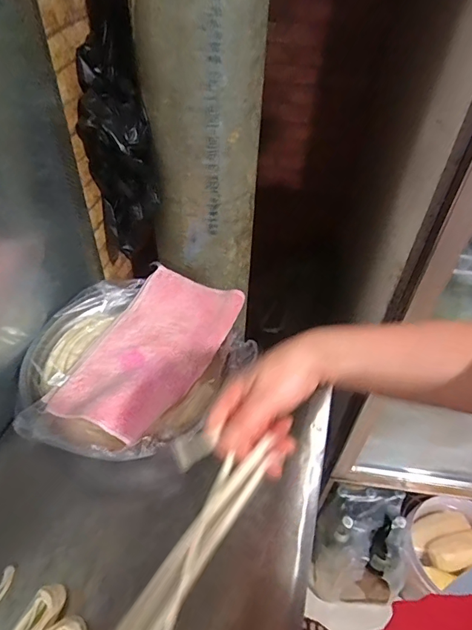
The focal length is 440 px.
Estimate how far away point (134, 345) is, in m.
0.55
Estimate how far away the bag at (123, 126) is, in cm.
62.2
